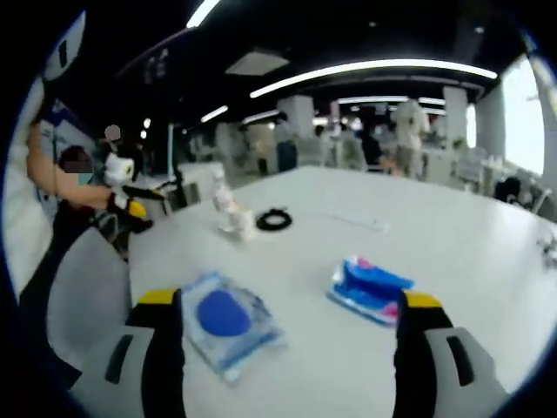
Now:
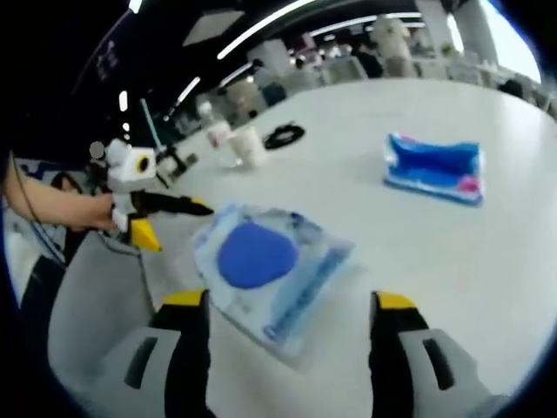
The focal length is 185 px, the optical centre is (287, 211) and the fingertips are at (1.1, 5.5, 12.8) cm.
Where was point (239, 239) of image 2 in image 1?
[215, 300]
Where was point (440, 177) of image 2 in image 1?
[373, 300]
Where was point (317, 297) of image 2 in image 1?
[254, 354]
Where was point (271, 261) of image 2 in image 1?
[233, 324]
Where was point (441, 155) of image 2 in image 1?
[378, 284]
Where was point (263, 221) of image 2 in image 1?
[235, 293]
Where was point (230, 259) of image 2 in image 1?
[206, 312]
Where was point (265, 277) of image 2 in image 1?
[226, 332]
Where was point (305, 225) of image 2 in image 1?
[261, 309]
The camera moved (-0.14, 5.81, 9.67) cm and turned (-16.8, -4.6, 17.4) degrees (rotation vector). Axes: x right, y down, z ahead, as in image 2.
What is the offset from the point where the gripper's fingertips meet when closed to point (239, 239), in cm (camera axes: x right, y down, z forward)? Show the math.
In image 1: (215, 300)
Lens distortion: too large to triangulate
Estimated depth ≈ 21.2 cm
Right of the camera ≈ -5.7 cm
Down from the camera ≈ 3.4 cm
Offset = (right, down, depth) − fingertips = (-5.7, 3.4, 21.2) − (1.1, 5.5, 12.8) = (-6.8, -2.1, 8.4) cm
Between the fingers? no
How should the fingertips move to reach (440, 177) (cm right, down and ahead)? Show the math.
In image 1: (373, 300)
Lens distortion: too large to triangulate
Estimated depth ≈ 15.9 cm
Right of the camera ≈ 17.9 cm
Down from the camera ≈ -4.0 cm
Offset = (right, down, depth) − fingertips = (17.9, -4.0, 15.9) − (1.1, 5.5, 12.8) = (16.8, -9.5, 3.1) cm
Between the fingers? no
